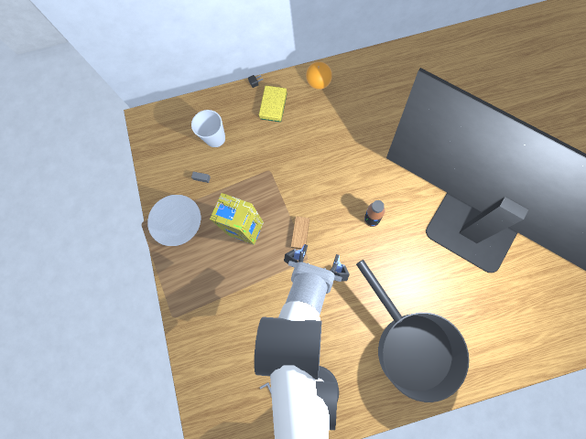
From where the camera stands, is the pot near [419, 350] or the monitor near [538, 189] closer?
monitor

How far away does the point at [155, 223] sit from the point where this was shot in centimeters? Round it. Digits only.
116

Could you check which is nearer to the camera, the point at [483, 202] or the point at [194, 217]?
point at [483, 202]

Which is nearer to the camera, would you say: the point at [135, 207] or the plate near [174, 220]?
plate near [174, 220]

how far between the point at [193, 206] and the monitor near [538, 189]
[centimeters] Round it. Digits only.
86

